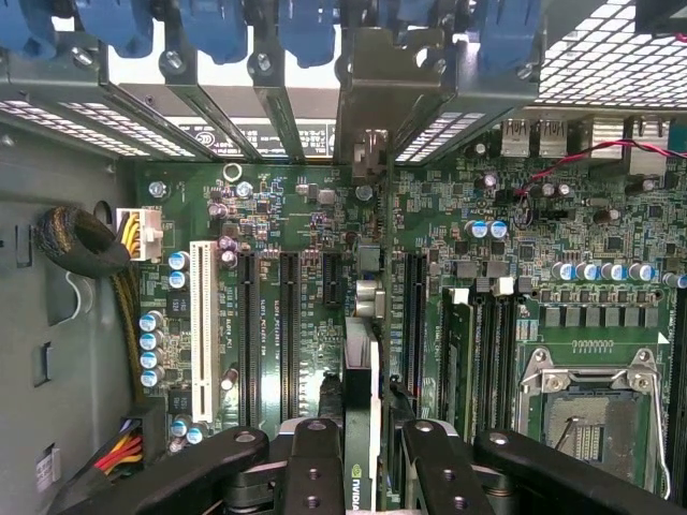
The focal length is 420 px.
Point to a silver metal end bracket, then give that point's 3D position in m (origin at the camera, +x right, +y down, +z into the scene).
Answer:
(370, 97), at (0.007, -0.043, 0.110)

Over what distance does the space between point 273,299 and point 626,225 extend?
183mm

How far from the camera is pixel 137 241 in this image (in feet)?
0.596

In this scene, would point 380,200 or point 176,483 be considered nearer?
point 176,483

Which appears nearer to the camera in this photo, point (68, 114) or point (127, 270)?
point (68, 114)

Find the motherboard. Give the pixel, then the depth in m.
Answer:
(515, 215), 0.210 m

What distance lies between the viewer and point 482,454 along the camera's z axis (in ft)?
0.315

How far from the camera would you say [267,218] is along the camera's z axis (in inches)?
8.13

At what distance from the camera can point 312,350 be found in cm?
21.1

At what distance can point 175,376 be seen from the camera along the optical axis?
20.8cm

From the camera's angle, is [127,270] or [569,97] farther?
[127,270]

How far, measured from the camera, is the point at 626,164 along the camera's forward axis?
0.185m

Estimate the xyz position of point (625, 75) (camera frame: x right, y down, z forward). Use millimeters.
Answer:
(93, -61, 137)

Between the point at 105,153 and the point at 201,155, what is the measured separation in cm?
3.8

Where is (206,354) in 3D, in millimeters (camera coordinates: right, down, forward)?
(-64, 44, 199)

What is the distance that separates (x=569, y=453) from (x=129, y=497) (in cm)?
22.1

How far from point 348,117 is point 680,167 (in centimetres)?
19.0

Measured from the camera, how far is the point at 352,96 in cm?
10.9

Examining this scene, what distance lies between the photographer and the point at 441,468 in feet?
0.282

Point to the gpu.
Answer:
[363, 420]
